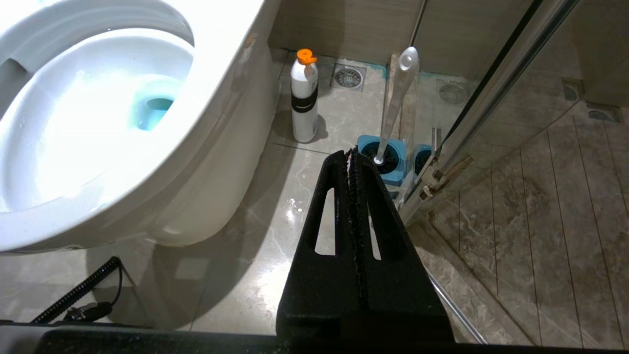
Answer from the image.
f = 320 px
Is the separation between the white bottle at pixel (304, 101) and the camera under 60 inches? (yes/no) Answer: yes
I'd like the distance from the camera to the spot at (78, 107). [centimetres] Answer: ~54.6 centimetres
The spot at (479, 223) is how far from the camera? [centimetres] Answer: ~71.1 centimetres
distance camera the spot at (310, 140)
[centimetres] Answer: ~82.9 centimetres
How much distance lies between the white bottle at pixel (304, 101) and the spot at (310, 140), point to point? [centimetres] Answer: ~15.4 centimetres
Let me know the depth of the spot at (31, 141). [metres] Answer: ~0.479 metres
